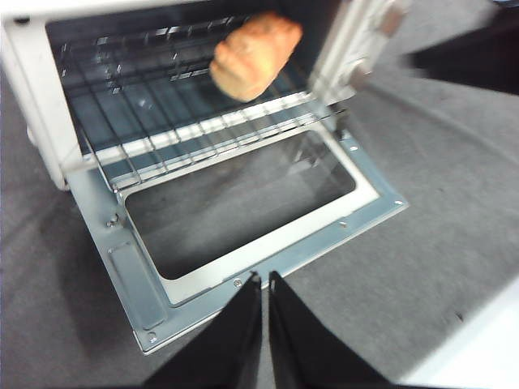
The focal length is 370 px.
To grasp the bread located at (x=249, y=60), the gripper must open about 59 mm.
